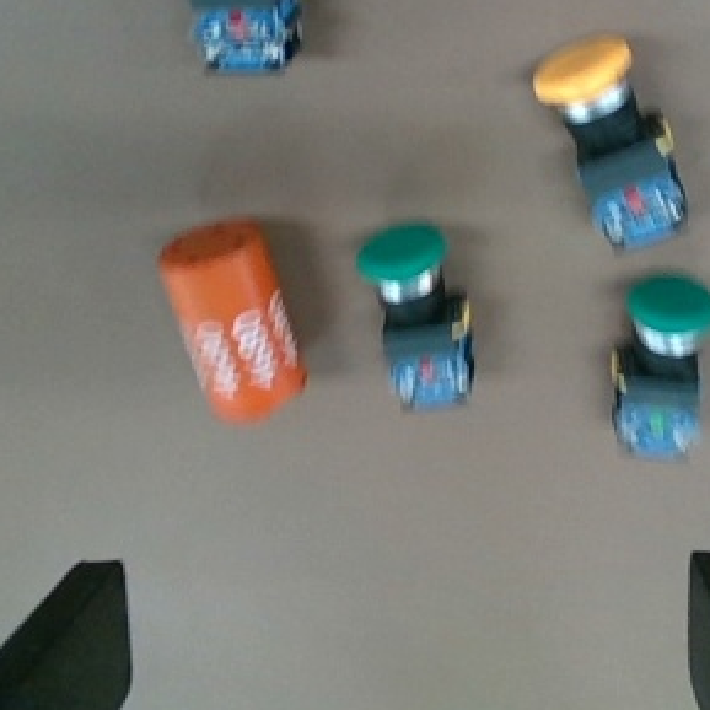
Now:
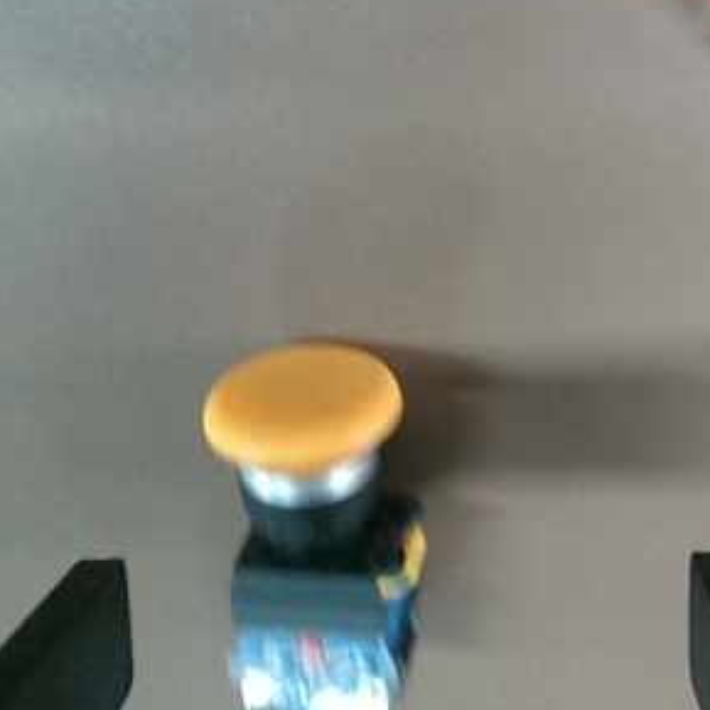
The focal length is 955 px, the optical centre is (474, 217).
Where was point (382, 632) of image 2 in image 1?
[271, 5]
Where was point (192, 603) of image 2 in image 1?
[165, 36]
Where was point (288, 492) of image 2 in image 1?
out of view
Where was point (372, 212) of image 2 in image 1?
out of view
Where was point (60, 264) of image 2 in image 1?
out of view
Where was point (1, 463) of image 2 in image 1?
out of view
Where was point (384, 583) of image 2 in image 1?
out of view
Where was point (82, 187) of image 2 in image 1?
out of view
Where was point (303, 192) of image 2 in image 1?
out of view
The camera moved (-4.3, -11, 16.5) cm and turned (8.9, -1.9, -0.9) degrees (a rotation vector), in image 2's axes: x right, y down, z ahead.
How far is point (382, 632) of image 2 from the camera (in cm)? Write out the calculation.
In image 1: (271, 5)
Lens distortion: small
Without the rotation = (271, 5) rotated by (-8.9, 1.9, 0.9) degrees = (310, 155)
Shift in y = 155 - 632 = -477 px
Pixels from centre = 155 - 217 = -62 px
Depth = (focal length · move down - pixels from centre · move ahead) / shift = (955 · (-11) - (-62) · 16.5) / (-477) = (-10505 - (-1023)) / (-477) = -9482 / (-477) = 19.9 cm
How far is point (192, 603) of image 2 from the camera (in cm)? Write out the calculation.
In image 1: (165, 36)
Lens distortion: small
Without the rotation = (165, 36) rotated by (-8.9, 1.9, 0.9) degrees = (206, 183)
Shift in y = 183 - 603 = -420 px
Pixels from centre = 183 - 217 = -34 px
Depth = (focal length · move down - pixels from centre · move ahead) / shift = (955 · (-11) - (-34) · 16.5) / (-420) = (-10505 - (-561)) / (-420) = -9944 / (-420) = 23.7 cm
